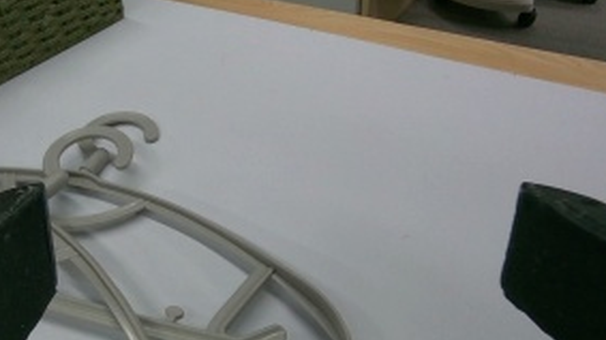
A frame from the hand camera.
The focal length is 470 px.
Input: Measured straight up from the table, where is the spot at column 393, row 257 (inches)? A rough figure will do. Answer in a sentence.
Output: Relative to the table, the height of the spot at column 393, row 257 is 0 inches.
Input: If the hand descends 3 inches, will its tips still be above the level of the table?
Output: yes
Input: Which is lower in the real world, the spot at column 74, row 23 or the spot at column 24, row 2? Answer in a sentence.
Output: The one that's lower is the spot at column 74, row 23.
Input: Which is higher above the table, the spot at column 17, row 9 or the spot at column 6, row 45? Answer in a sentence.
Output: Of the spot at column 17, row 9 and the spot at column 6, row 45, the spot at column 17, row 9 is higher.
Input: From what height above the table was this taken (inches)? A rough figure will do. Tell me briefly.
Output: The camera is 9 inches above the table.
